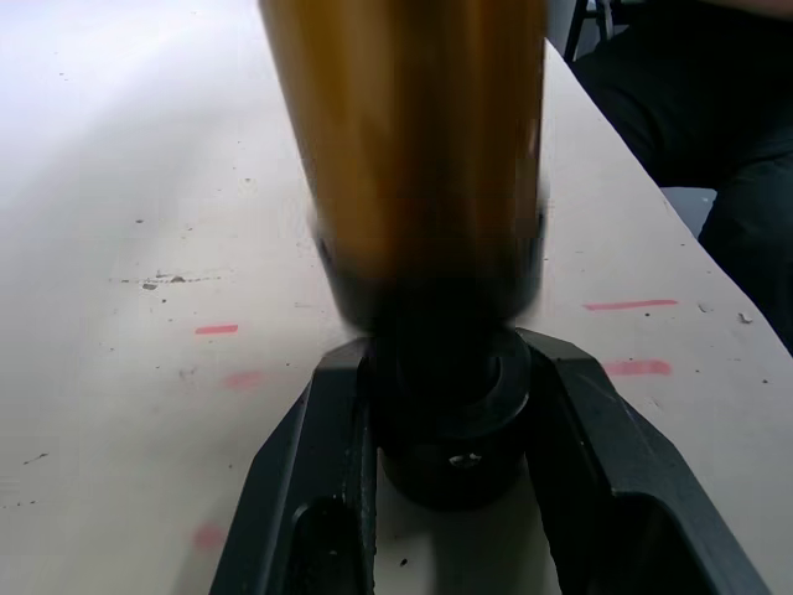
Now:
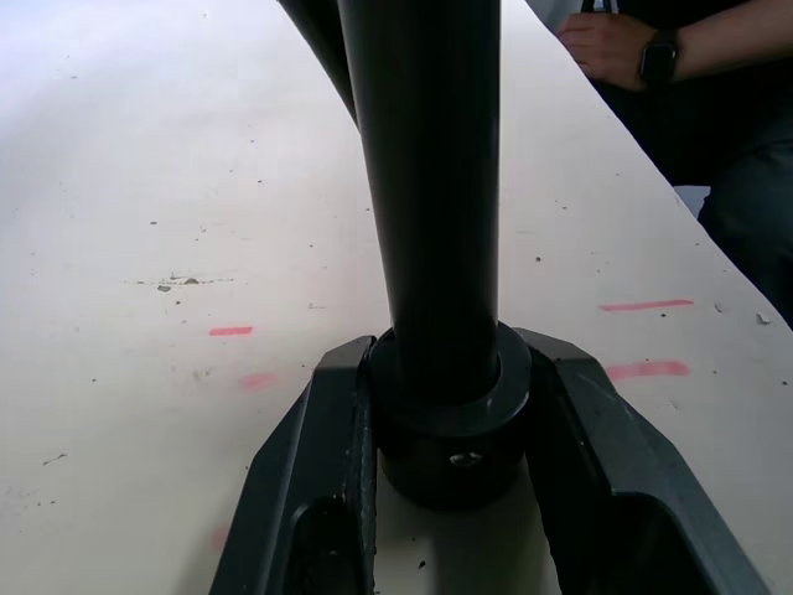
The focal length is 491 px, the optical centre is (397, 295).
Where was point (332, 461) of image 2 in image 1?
on the gripper
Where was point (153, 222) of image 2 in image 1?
[138, 220]
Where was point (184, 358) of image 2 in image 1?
[168, 357]
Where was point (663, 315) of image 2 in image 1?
[647, 314]
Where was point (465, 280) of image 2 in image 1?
moved
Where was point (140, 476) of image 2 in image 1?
[122, 475]
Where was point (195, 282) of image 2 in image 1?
[181, 280]
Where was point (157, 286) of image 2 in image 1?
[143, 285]
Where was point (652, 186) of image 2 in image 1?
[638, 188]
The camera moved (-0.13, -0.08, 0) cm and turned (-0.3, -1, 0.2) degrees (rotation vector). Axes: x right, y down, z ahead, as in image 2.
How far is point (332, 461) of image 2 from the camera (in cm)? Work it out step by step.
In image 1: it moves with the camera, so can't triangulate
Depth by eye ≈ 6.1 cm
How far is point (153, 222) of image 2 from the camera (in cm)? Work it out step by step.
In image 1: (138, 220)
Lens distortion: small
Without the rotation = (138, 220) rotated by (0.3, 1, -0.2) degrees = (148, 219)
Parallax in x = 148 - 153 = -5 px, too small to triangulate
Depth by eye ≈ 16.3 cm
